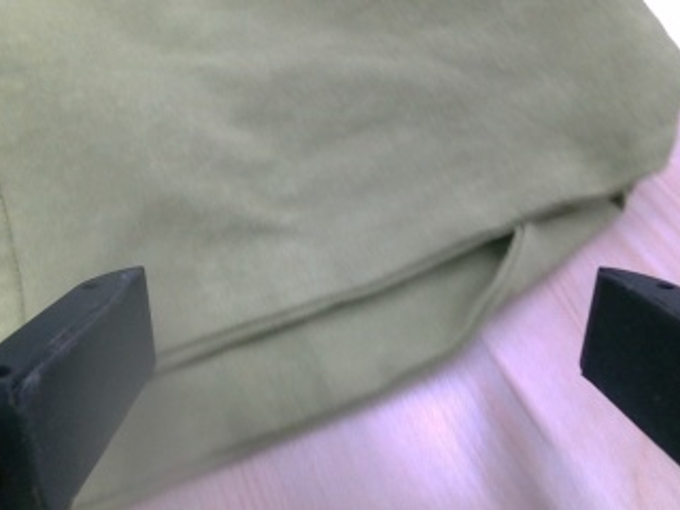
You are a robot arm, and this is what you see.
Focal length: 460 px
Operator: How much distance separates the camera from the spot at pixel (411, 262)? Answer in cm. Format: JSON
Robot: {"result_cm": 13}
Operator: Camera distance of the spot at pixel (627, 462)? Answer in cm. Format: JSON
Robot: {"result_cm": 11}
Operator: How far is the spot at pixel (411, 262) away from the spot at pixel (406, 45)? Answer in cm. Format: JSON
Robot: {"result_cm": 7}
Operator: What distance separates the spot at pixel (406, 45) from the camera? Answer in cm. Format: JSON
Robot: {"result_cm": 15}
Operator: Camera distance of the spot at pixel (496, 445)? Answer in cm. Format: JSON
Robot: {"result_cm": 12}
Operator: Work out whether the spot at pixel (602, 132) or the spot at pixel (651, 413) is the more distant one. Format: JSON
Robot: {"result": "spot at pixel (602, 132)"}
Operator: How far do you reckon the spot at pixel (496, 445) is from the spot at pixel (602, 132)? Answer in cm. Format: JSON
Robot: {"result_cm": 10}
